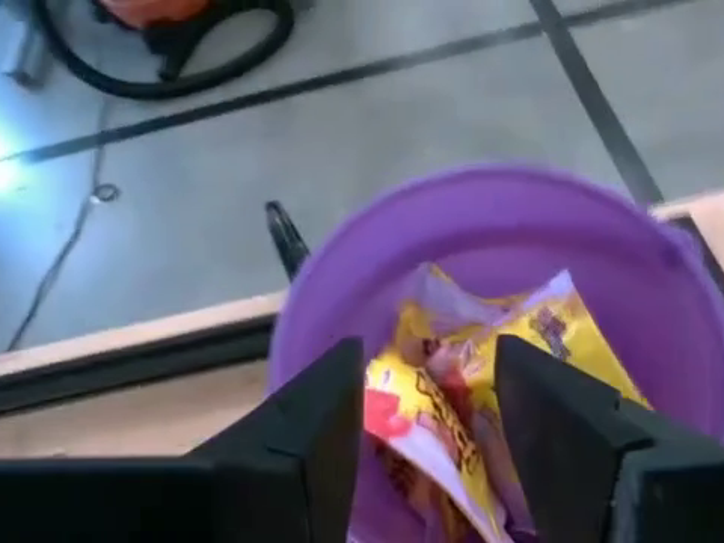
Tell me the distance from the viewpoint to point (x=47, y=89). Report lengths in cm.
200.0cm
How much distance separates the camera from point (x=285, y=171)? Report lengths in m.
1.539m
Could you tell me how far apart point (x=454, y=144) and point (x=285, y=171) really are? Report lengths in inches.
20.7in
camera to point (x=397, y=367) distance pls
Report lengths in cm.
16.5cm
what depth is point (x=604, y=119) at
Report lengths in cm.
140.5cm
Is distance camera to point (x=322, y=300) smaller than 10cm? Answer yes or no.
no
